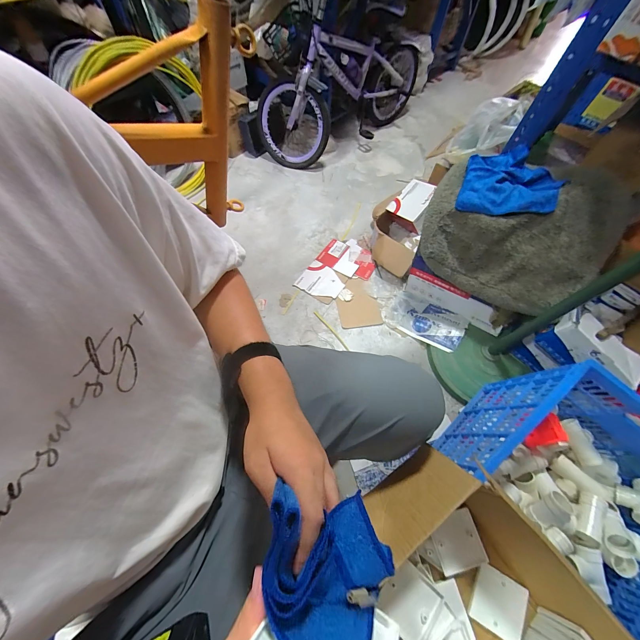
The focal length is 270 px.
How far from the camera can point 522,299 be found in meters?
0.89

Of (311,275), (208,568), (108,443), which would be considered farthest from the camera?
(311,275)

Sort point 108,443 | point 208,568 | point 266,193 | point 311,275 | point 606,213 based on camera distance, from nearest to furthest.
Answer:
point 108,443 → point 208,568 → point 606,213 → point 311,275 → point 266,193

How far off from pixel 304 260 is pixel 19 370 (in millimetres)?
1212

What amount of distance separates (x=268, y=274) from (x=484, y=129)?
1021mm

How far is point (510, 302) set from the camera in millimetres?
924

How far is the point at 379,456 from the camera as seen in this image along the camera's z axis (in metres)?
0.44

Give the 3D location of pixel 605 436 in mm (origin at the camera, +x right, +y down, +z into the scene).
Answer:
(768, 314, 732)

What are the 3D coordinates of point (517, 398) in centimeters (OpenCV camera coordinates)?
(55.4, 22.1, 76.2)

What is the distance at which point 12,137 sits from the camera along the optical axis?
142 mm

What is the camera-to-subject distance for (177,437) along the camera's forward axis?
293 mm

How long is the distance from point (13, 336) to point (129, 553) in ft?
0.79

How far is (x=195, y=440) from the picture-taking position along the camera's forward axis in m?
0.31

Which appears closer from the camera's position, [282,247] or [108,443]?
[108,443]

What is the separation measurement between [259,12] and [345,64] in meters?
0.44

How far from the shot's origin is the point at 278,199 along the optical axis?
59.60 inches

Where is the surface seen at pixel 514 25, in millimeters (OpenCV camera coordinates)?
(1219, -1848, 1710)

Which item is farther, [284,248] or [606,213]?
[284,248]

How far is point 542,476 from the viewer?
74.7 cm

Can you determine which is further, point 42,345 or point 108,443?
point 108,443

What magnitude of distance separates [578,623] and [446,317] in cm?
87.3

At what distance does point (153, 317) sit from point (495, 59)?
274.2 cm

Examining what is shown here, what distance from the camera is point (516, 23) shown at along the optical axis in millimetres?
1697
